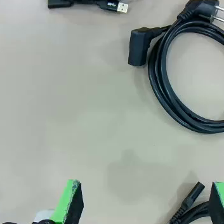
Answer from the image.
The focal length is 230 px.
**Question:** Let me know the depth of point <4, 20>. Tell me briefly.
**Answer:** The camera sees point <4, 20> at a depth of 0.270 m.

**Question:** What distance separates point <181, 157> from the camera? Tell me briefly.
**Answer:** The distance between the lens and point <181, 157> is 0.251 m.

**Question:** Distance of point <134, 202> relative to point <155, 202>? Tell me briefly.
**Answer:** Between point <155, 202> and point <134, 202>, the distance is 0.025 m.

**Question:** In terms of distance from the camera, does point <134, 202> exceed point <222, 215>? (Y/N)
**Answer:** Y

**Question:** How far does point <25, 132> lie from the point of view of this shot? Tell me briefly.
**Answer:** The z-distance from the camera to point <25, 132> is 0.246 m.

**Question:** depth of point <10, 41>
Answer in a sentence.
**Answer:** As far as I can tell, point <10, 41> is 0.265 m from the camera.

